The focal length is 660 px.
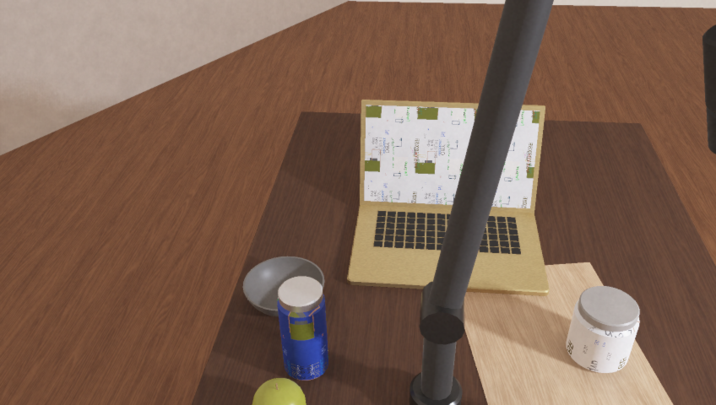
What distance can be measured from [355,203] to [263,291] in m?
0.307

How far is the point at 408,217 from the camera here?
126.7cm

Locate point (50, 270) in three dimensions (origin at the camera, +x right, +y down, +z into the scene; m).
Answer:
(-1.173, 0.259, 2.514)

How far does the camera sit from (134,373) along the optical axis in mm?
2095

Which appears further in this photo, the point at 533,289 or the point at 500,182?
the point at 500,182

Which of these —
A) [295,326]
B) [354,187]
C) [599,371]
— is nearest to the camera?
[295,326]

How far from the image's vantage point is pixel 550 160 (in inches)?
57.30

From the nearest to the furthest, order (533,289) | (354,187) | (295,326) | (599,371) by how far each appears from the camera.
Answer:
(295,326), (599,371), (533,289), (354,187)

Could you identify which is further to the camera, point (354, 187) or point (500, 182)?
point (354, 187)

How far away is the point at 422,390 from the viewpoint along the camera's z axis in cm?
89.5

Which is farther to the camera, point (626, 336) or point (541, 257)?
point (541, 257)

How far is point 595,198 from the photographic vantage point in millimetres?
1333

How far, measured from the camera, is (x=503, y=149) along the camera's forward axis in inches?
26.13

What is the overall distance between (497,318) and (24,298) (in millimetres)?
1960

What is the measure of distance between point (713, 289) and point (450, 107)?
0.547m

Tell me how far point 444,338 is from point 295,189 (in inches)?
25.39

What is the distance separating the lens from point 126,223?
2757mm

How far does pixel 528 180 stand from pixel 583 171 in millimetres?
230

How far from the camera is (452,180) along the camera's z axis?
1.269 m

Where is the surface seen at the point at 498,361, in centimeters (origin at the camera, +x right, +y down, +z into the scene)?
(21.0, 23.8, 98.5)

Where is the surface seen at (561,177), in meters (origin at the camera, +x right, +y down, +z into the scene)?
(0.432, -0.053, 1.399)

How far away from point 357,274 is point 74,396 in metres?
1.330

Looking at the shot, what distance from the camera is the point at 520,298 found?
3.596ft
